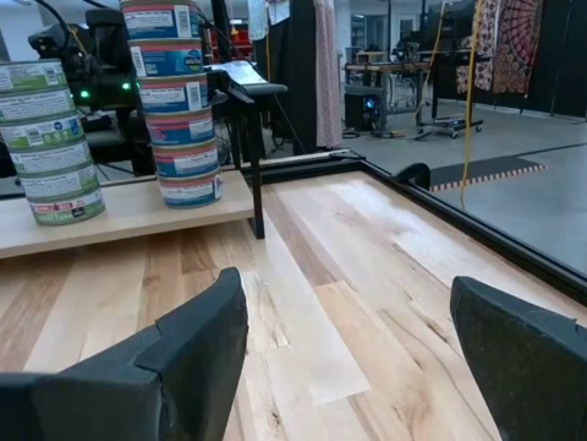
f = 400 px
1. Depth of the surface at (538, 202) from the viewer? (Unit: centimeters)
About 288.9 cm.
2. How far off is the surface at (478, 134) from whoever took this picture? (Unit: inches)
Estimated at 201.0 in.
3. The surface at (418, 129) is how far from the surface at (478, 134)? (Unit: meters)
0.781 m
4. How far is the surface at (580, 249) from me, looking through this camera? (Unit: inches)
I'd estimate 87.2 in.
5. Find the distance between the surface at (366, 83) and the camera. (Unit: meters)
The depth is 5.396 m.
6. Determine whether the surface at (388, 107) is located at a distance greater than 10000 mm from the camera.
No.
